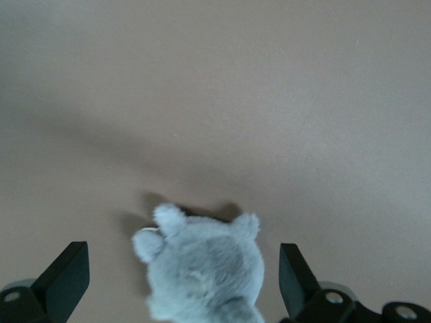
Q: In the wrist camera image, does the gripper need to move up or down to point straight at the plush toy at (202,283)?
A: down
Q: What is the distance between the camera and the plush toy at (202,283) (inches)? No need to be exact. Number only.
A: 9
